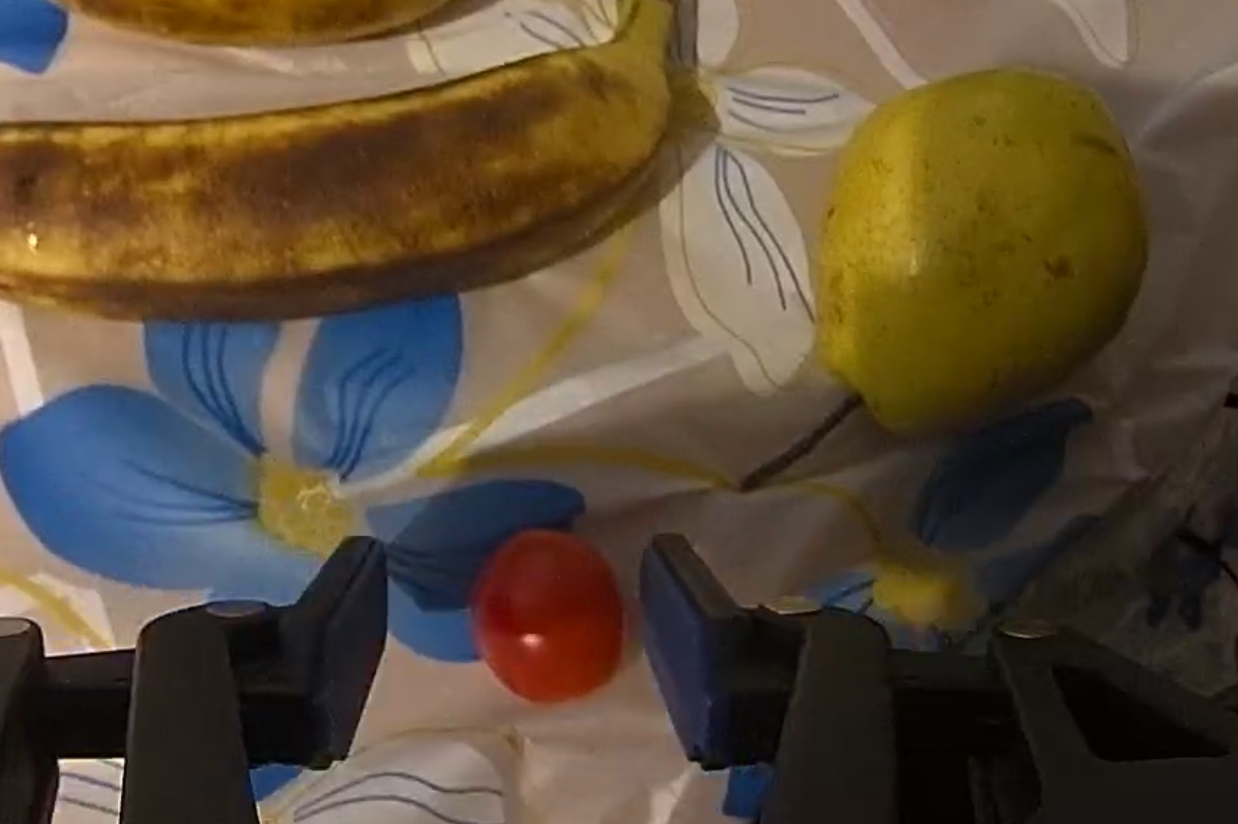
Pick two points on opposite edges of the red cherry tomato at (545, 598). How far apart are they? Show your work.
True span ≈ 2.8 cm
Edge pixels: (535, 530), (562, 703)
Span in pixels = √((562 - 535)² + (703 - 530)²) = 175 px
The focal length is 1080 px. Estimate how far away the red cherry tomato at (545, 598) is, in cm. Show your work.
Depth = focal length · true span / span in pixels = 1080 · 2.8 / 175 = 17.3 cm
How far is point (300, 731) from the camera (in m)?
0.095
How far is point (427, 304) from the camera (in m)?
0.198
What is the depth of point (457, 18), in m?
0.226
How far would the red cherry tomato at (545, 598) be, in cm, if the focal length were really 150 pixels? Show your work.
Depth = focal length · true span / span in pixels = 150 · 2.8 / 175 = 2.4 cm
